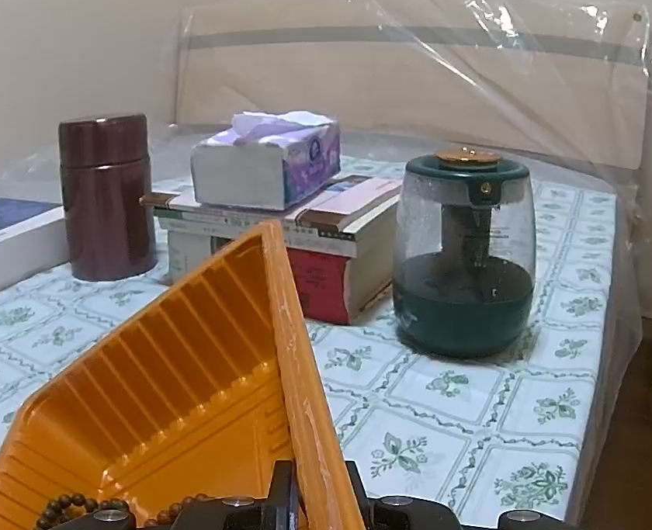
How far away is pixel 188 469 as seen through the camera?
283mm

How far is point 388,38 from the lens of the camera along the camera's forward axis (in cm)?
162.2

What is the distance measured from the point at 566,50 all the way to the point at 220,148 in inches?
49.09

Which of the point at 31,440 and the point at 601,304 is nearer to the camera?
the point at 31,440

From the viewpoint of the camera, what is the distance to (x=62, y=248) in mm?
686

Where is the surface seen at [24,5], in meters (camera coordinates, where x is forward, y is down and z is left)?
(1.382, -0.771, 0.845)

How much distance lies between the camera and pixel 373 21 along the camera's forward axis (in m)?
1.63

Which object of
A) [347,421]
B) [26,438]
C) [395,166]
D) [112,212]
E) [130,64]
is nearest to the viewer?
[26,438]

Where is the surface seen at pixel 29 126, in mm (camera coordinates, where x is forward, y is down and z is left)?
(1500, -425, 852)

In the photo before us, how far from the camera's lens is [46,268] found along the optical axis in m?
0.67

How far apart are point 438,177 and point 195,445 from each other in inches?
10.33

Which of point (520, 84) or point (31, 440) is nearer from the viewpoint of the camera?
point (31, 440)

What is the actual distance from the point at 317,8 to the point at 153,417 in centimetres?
165.0

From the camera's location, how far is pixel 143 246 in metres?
0.66

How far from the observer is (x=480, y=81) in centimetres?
151.8

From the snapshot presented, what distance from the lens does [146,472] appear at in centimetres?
30.7

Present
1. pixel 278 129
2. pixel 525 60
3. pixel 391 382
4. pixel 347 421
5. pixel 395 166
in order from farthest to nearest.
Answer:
pixel 525 60 → pixel 395 166 → pixel 278 129 → pixel 391 382 → pixel 347 421

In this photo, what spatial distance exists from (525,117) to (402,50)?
16.00 inches

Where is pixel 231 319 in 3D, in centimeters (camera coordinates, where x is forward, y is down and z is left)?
(32.6, 3.0, 5.3)

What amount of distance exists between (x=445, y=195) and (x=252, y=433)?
0.25 metres

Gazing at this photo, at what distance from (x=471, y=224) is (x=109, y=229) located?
1.324 feet

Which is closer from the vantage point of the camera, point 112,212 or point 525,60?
point 112,212

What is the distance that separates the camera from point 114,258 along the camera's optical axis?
2.085ft
